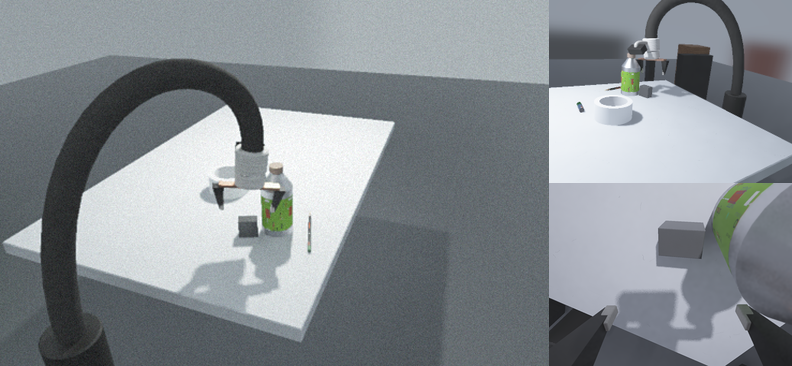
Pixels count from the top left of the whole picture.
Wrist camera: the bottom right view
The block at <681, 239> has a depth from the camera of 12.4cm.
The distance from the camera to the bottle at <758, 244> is 5.0cm.
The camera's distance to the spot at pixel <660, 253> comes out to 13.4cm.
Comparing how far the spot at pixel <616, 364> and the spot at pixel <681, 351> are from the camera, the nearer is the spot at pixel <681, 351>.
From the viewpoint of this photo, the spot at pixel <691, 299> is 20.5cm away.
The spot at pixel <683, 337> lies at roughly 24.9cm from the camera.
